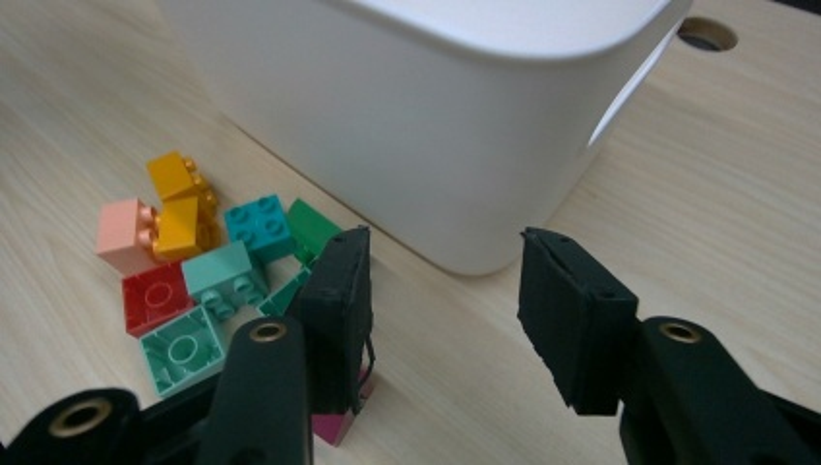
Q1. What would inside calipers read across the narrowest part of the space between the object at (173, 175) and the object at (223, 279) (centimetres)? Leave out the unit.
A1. 3.8

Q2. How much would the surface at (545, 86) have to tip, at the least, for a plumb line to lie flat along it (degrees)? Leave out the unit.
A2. 4

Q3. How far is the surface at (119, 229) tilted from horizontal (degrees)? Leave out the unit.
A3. 1

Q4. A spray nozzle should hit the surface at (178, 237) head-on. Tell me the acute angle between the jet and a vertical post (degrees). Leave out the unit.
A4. 2

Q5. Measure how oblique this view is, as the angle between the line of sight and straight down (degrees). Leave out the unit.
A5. 32

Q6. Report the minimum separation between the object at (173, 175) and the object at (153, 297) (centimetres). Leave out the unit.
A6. 3.5

